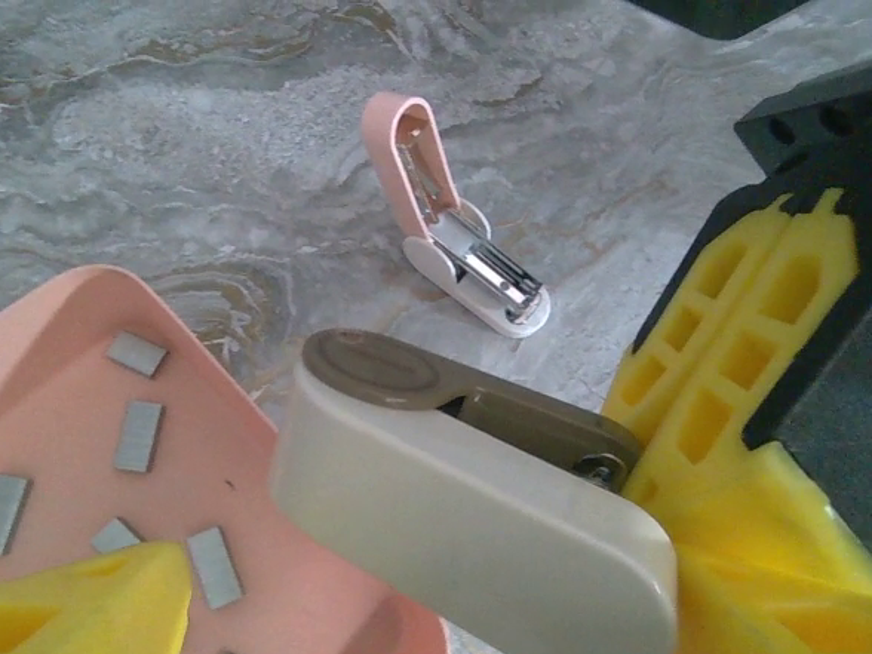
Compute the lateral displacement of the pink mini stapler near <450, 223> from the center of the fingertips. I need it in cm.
That's 1.5cm to the right.

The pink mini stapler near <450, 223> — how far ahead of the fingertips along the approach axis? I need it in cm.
16.8cm in the pointing direction.

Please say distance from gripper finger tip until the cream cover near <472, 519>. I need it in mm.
Distance is 23mm.

